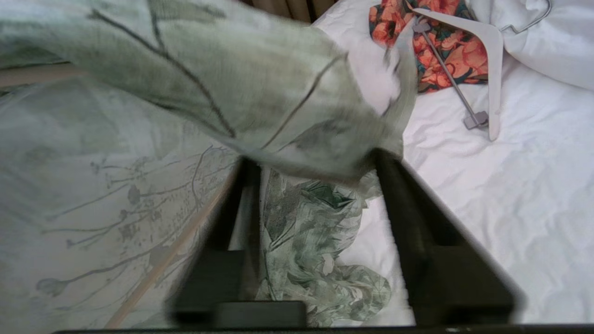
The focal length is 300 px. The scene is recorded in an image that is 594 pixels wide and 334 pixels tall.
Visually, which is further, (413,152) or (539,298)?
(413,152)

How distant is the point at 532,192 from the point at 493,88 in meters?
0.252

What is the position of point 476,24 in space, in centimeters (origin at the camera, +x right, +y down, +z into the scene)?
(44.4, -35.4, 72.9)

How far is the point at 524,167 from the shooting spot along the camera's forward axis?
62.1cm

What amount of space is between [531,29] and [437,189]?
411mm

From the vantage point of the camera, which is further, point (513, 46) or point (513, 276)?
point (513, 46)

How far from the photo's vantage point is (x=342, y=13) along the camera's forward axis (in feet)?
3.298

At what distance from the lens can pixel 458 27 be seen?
0.759 metres

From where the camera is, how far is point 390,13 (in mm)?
859

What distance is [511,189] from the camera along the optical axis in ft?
1.993

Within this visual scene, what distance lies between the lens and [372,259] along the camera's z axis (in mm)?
634

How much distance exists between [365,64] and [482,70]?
0.305m

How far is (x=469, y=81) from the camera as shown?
743 mm

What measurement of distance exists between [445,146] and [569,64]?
29.4 centimetres

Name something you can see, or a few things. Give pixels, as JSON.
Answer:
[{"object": "hanger bar", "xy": [177, 250]}, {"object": "shirt", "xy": [209, 83]}, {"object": "thick white hanger", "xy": [492, 55]}]

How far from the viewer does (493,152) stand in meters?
0.656

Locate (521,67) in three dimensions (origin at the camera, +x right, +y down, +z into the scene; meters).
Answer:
(0.547, -0.244, 0.715)
